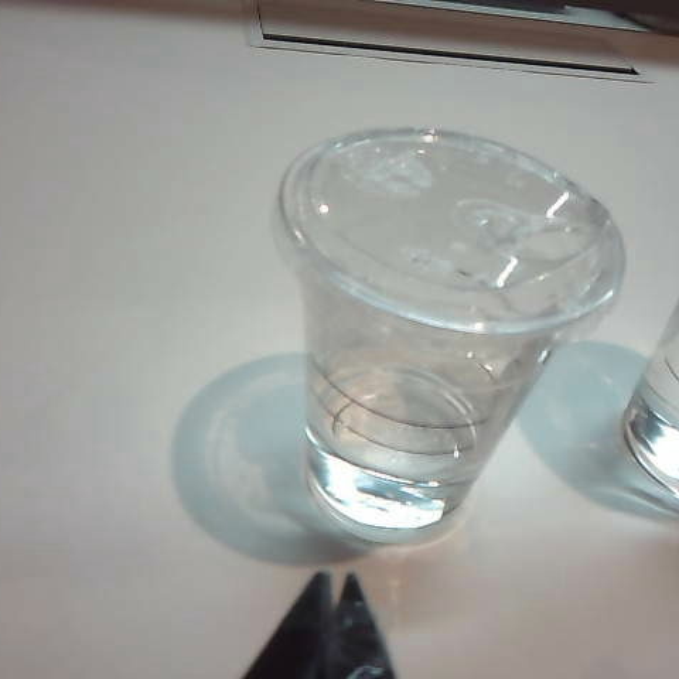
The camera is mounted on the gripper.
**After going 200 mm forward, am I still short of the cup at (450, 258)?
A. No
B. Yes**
A

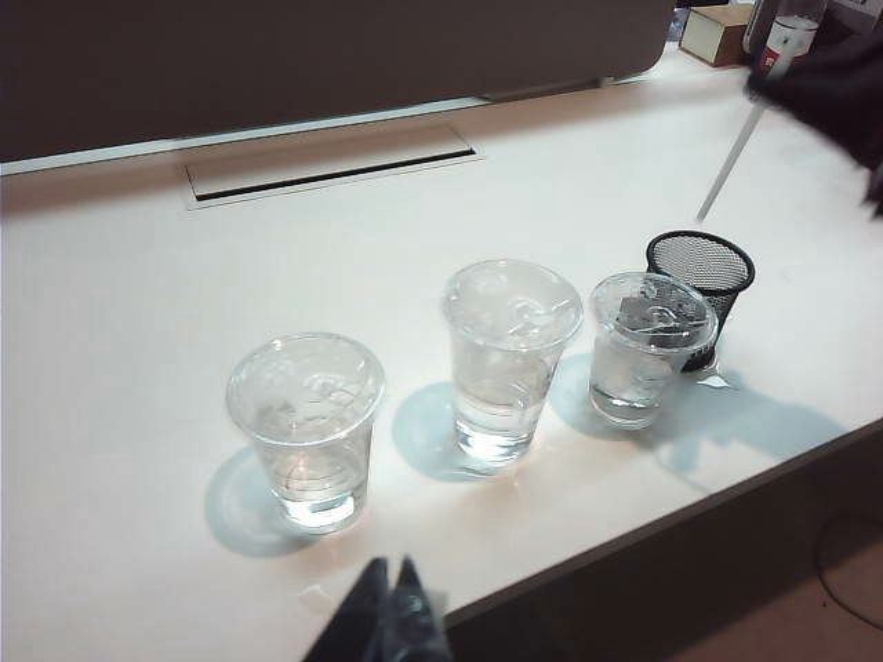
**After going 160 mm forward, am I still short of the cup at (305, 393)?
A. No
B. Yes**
B

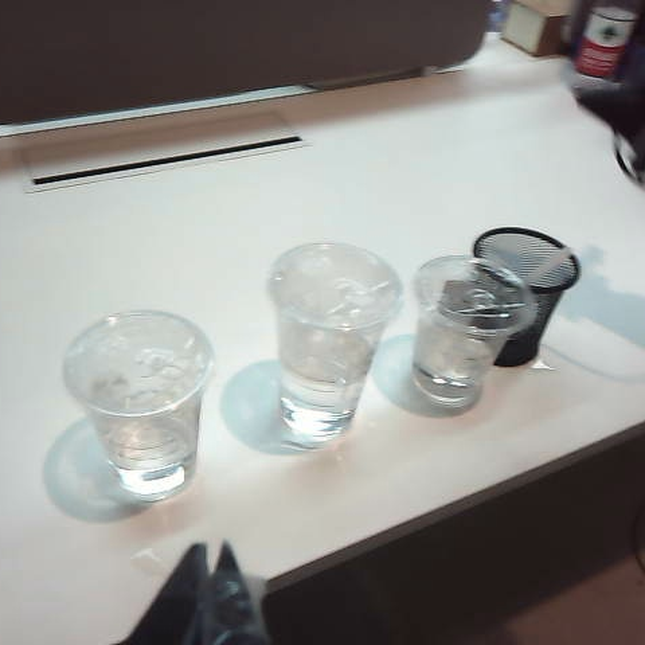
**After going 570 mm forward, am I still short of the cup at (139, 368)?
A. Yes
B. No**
B

